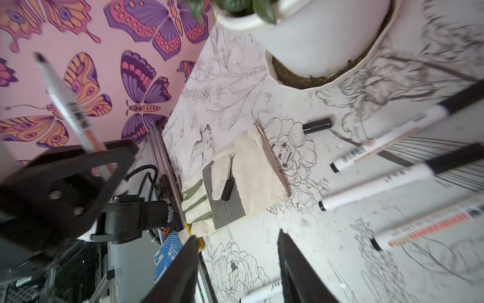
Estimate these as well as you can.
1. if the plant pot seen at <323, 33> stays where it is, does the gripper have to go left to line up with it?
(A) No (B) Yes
(A)
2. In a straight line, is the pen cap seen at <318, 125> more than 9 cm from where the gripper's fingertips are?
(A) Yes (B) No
(A)
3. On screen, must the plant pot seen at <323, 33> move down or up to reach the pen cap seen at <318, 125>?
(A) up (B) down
(B)
